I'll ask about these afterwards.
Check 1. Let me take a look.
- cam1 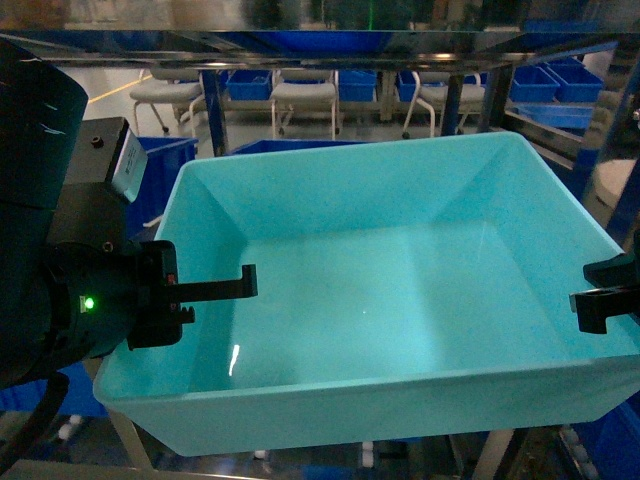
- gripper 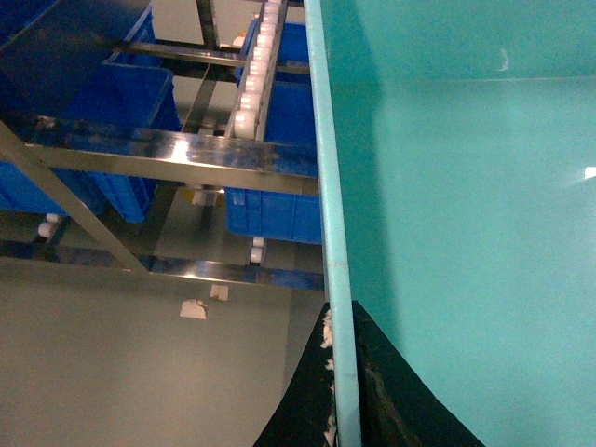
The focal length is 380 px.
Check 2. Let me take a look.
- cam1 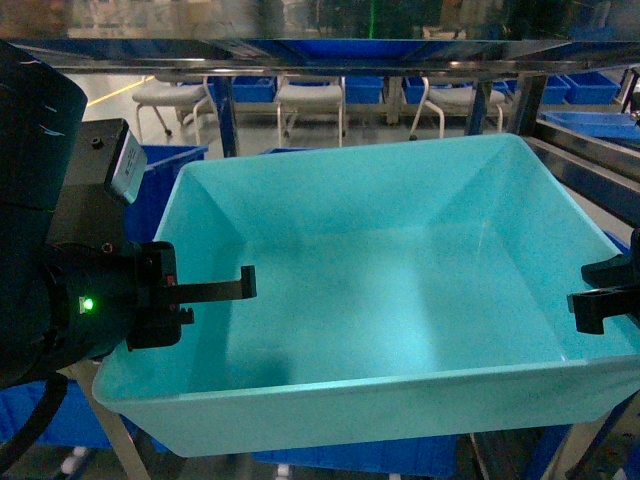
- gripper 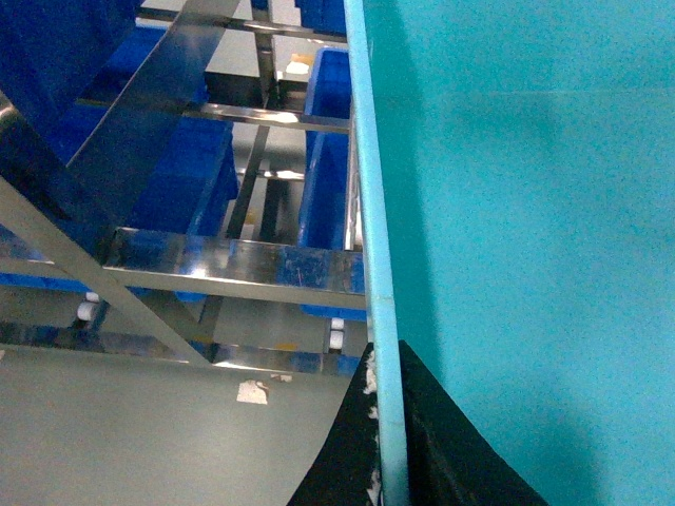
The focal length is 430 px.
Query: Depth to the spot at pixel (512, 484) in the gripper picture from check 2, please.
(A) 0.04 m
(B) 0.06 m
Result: (B) 0.06 m
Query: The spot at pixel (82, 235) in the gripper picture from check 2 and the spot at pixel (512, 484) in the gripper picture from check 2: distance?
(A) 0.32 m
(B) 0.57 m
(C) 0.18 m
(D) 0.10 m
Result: (A) 0.32 m
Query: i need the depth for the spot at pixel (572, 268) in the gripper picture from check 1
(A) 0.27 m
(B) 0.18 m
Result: (B) 0.18 m
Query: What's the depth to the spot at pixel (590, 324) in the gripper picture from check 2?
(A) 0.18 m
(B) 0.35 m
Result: (A) 0.18 m
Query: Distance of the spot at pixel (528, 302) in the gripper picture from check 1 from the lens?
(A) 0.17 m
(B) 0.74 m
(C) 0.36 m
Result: (A) 0.17 m
